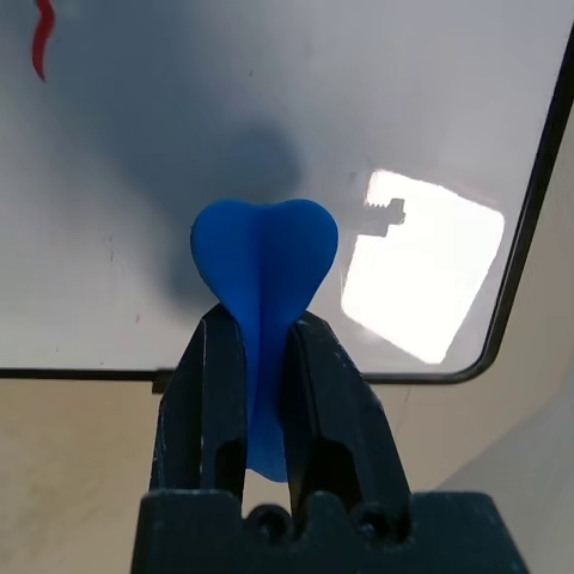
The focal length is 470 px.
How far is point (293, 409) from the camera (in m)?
0.095
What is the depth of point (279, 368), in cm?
10.7
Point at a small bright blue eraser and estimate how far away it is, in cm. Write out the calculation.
Location: (263, 269)
Edges: (264, 205), (264, 476)
Size in pixels = 476 - 205 = 271 px
Physical size ≈ 6.6 cm
Distance from the camera = focal length × physical size / size in pixels = 470 × 6.6 / 271 = 11.4 cm
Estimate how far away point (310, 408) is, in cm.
8.4
